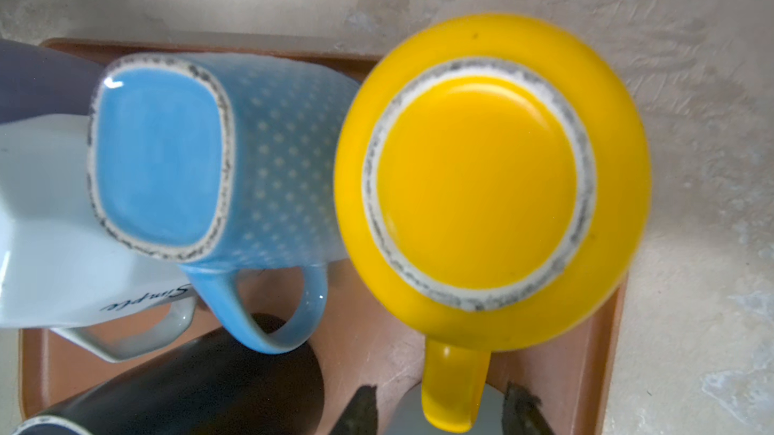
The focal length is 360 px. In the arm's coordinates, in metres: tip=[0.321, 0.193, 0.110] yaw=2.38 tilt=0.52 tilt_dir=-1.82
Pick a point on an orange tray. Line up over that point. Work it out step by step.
Orange tray: pixel (366, 347)
Spot straight below the gripper: (446, 392)
Error right in the picture ~ -0.066 m
Error up in the picture ~ -0.024 m, ignoring height (the point only appears above the landing spot because of the viewpoint)
Picture right, in the arm's axes = (cos(yaw), sin(yaw)) = (cos(2.38), sin(2.38)) = (-0.724, 0.690)
Picture up, in the arm's axes = (-sin(yaw), cos(yaw)) = (-0.690, -0.724)
Move = error right * picture right + error up * picture up = -0.066 * (-0.724, 0.690) + (-0.024) * (-0.690, -0.724) = (0.064, -0.028) m
Goal = tip + move = (0.321, 0.193) + (0.064, -0.028) = (0.385, 0.165) m
Distance to move = sqrt(0.064**2 + (-0.028)**2) = 0.070 m
Lined up to begin with (within 0.02 m)? 0.070 >= 0.02, so no
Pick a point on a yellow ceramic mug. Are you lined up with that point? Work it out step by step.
Yellow ceramic mug: pixel (491, 191)
Spot straight below the gripper: (446, 392)
Error right in the picture ~ 0.015 m
Error up in the picture ~ 0.054 m
Picture right, in the arm's axes = (cos(yaw), sin(yaw)) = (cos(2.38), sin(2.38)) = (-0.724, 0.690)
Picture up, in the arm's axes = (-sin(yaw), cos(yaw)) = (-0.690, -0.724)
Move = error right * picture right + error up * picture up = 0.015 * (-0.724, 0.690) + 0.054 * (-0.690, -0.724) = (-0.048, -0.029) m
Goal = tip + move = (0.321, 0.193) + (-0.048, -0.029) = (0.273, 0.164) m
Distance to move = sqrt((-0.048)**2 + (-0.029)**2) = 0.056 m
Lined up (within 0.02 m)? 0.056 >= 0.02, so no
